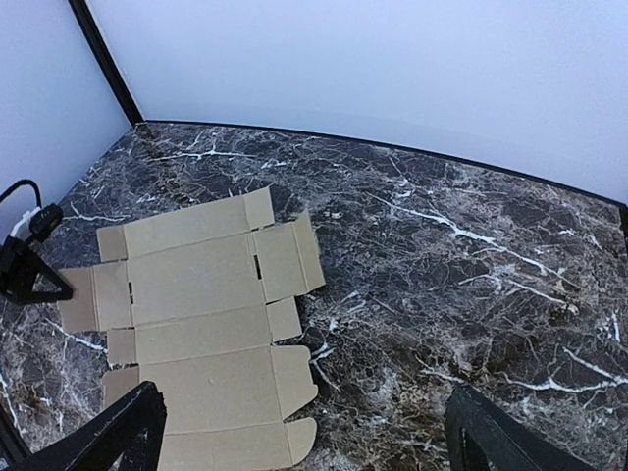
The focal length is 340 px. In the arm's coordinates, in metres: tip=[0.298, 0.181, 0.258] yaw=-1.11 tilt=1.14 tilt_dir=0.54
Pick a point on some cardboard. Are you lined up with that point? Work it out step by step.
Cardboard: at (194, 287)
Spot straight below the gripper: (349, 448)
Error right in the picture: about -0.187 m
Error up in the picture: about 0.195 m
Picture right, in the arm's axes = (cos(yaw), sin(yaw)) = (cos(-1.11), sin(-1.11)) = (0.445, -0.896)
Picture up, in the arm's axes = (-sin(yaw), cos(yaw)) = (0.896, 0.445)
Move = error right * picture right + error up * picture up = -0.187 * (0.445, -0.896) + 0.195 * (0.896, 0.445) = (0.092, 0.254) m
Target = tip + move = (0.298, 0.181) + (0.092, 0.254) = (0.390, 0.435) m
Length of the move = sqrt(0.092^2 + 0.254^2) = 0.270 m
Lined up (within 0.02 m)? 0.270 >= 0.02, so no
